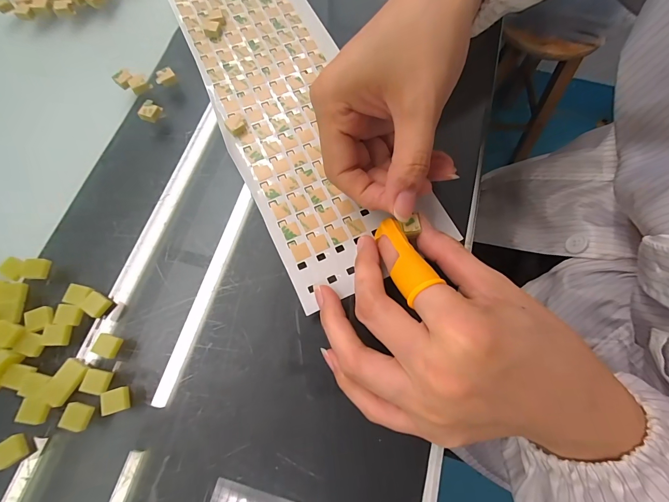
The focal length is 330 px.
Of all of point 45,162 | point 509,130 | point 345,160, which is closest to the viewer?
point 345,160

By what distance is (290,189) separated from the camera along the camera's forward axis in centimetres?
20.4

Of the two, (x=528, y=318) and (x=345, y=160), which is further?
(x=345, y=160)

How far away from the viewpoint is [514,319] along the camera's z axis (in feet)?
0.45

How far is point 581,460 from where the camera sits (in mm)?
154

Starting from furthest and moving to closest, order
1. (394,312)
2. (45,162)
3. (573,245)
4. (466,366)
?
(45,162) → (573,245) → (394,312) → (466,366)

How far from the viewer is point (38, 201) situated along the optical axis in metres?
0.90

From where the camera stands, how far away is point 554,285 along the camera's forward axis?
1.030ft

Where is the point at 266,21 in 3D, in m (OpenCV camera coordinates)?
(-0.052, -0.177, 0.252)

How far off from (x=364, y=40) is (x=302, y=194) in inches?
3.43

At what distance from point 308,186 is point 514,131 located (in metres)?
1.04

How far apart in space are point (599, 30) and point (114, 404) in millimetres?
1018

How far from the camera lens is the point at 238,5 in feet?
0.84

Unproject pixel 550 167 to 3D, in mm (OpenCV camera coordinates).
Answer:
(243, -94, 369)

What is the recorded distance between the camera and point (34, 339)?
0.17 metres

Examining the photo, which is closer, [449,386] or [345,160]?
[449,386]

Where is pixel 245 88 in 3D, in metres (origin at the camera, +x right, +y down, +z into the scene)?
(-0.062, -0.114, 0.230)

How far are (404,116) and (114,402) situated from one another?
193mm

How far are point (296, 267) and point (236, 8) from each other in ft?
0.71

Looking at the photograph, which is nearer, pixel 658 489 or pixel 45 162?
pixel 658 489

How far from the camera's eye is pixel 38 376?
0.525 feet

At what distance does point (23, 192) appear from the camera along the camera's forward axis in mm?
875
